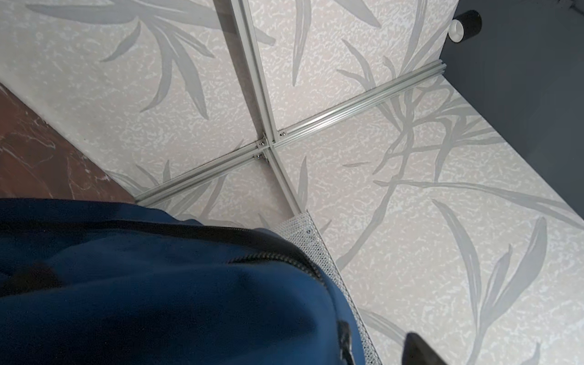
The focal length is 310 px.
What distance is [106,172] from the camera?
715mm

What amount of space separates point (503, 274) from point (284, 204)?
51.1cm

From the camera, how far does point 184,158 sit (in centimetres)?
79.8

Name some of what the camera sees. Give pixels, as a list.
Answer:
- jacket [91,328]

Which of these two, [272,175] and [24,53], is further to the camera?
[272,175]

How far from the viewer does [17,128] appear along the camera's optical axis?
448 millimetres

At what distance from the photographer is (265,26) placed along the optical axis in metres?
0.61

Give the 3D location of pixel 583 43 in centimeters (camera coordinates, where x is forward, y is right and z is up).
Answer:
(230.6, 219.6, 98.1)

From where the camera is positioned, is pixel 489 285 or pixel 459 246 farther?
pixel 459 246

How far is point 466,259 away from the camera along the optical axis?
69.7 centimetres

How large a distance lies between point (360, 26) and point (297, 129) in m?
0.29

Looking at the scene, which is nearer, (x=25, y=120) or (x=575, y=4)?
(x=25, y=120)

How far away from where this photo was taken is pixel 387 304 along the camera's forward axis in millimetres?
673

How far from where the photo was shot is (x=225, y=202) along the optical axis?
82.0 centimetres

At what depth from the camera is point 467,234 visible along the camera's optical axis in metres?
0.72

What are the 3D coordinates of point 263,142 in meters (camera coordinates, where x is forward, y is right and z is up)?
(0.852, -0.080, 0.103)

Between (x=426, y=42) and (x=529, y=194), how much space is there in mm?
448

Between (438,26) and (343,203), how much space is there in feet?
1.68
